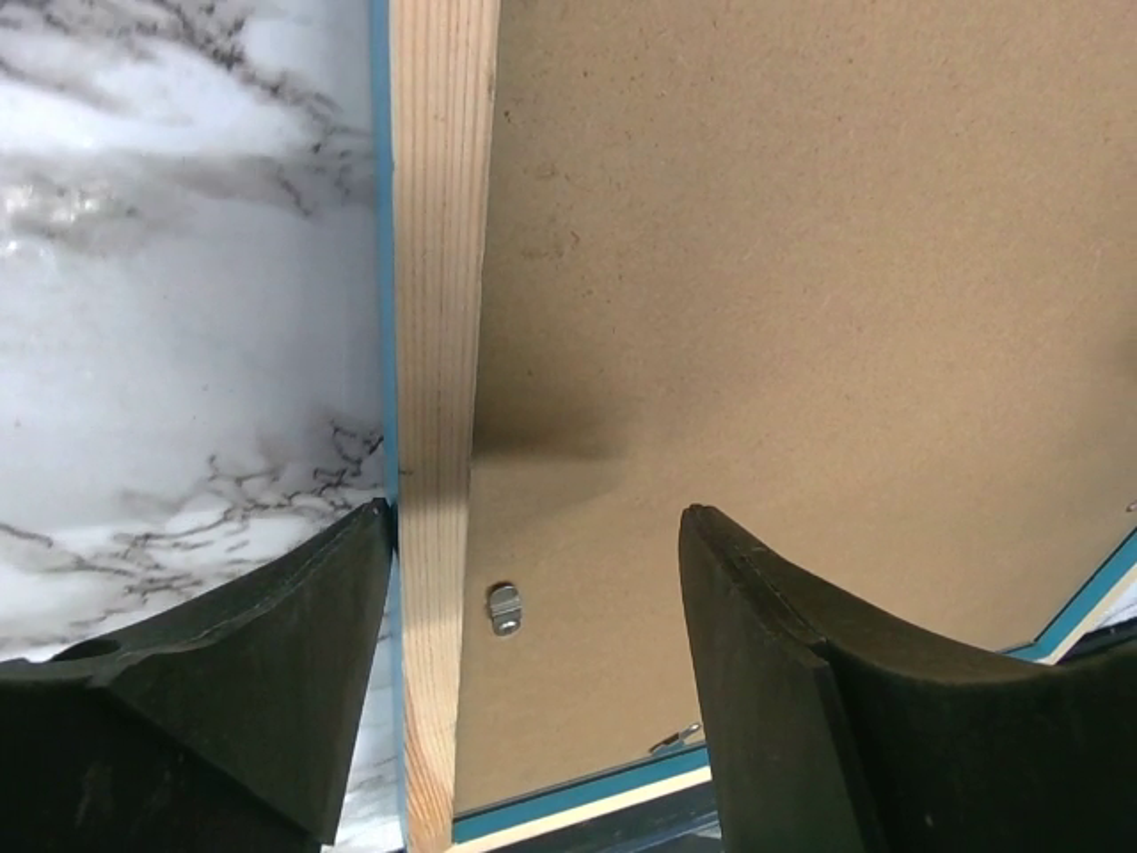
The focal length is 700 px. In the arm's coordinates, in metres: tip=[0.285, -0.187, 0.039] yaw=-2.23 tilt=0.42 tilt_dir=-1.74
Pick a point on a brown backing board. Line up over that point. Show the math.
Brown backing board: pixel (811, 276)
Spot straight below the gripper: (513, 463)
Gap right in the picture ≈ 0.072 m
Gap up in the picture ≈ 0.037 m
Picture right, in the arm's axes = (cos(yaw), sin(yaw)) = (cos(-2.23), sin(-2.23)) = (-0.612, -0.790)
Picture up, in the arm's axes = (-sin(yaw), cos(yaw)) = (0.790, -0.612)
Move = gap right × picture right + gap up × picture up = 0.072 × (-0.612, -0.790) + 0.037 × (0.790, -0.612) = (-0.015, -0.080) m
Goal = tip + move = (0.285, -0.187) + (-0.015, -0.080) = (0.270, -0.267) m
Length of the move = √((-0.015)² + (-0.080)²) = 0.081 m
Lined up before the move (within 0.02 m)? 0.081 ≥ 0.02, so no
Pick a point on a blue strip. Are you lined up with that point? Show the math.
Blue strip: pixel (587, 791)
Spot straight below the gripper: (513, 463)
Gap right in the picture ≈ 0.019 m
Gap up in the picture ≈ -0.189 m
Picture right, in the arm's axes = (cos(yaw), sin(yaw)) = (cos(-2.23), sin(-2.23)) = (-0.612, -0.790)
Picture up, in the arm's axes = (-sin(yaw), cos(yaw)) = (0.790, -0.612)
Move = gap right × picture right + gap up × picture up = 0.019 × (-0.612, -0.790) + (-0.189) × (0.790, -0.612) = (-0.161, 0.101) m
Goal = tip + move = (0.285, -0.187) + (-0.161, 0.101) = (0.124, -0.086) m
Length of the move = √((-0.161)² + 0.101²) = 0.190 m
Lined up (within 0.02 m)? 0.190 ≥ 0.02, so no
